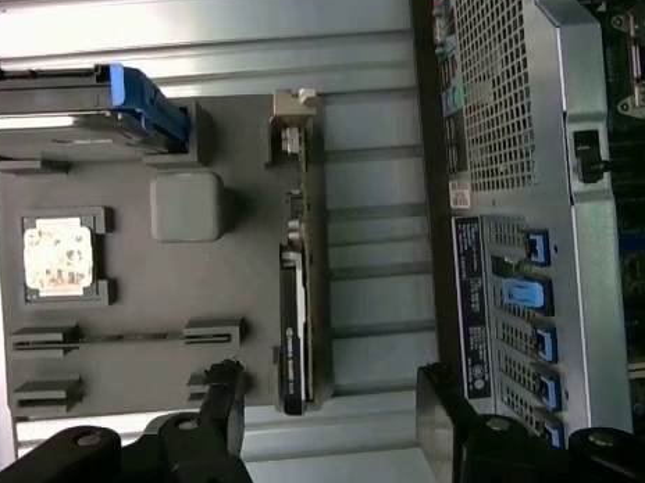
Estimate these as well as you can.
Depth-wise, the RAM stick seen at [123, 337] or the blue caddy seen at [39, 102]: which comes first?

The blue caddy

How far is the gpu seen at [298, 274] from where the picture was taken in cm? No need to be exact. Say it as you would aloud.

Twenty-nine centimetres

Along the viewing direction, how far away is the point at [242, 90] in cm? No need to be exact. Say it as you would aloud.

Thirty-six centimetres

Less than 15 centimetres from the camera: is that where the CPU seen at [61, 257] is?

No

Give me the direct distance from the gpu seen at [298, 274] to the blue caddy seen at [39, 102]. In cm, please. No need to be exact. Say it as you would aloud.

Fifteen centimetres

